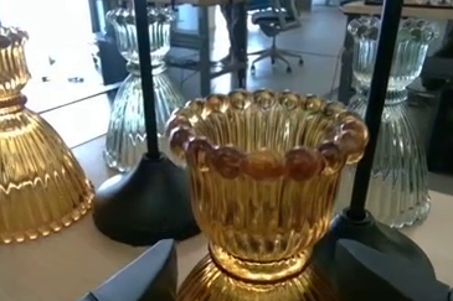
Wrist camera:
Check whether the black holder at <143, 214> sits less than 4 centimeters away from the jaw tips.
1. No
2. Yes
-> 1
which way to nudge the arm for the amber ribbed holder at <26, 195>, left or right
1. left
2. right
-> 1
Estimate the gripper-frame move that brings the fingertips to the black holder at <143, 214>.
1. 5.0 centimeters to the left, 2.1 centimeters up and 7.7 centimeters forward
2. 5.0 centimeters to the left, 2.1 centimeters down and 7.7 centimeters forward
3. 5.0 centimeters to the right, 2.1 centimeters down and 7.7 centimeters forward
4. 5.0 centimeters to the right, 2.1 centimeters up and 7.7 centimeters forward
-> 2
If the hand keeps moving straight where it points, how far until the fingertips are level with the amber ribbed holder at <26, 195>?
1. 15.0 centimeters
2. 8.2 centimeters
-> 2
